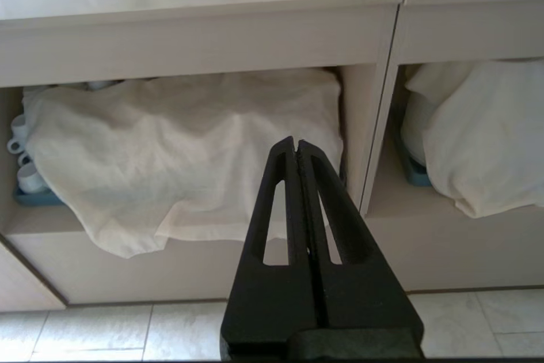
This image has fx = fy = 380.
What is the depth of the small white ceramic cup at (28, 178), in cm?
91.7
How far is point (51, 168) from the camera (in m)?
0.84
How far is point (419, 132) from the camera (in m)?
0.85
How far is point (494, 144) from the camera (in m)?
0.79
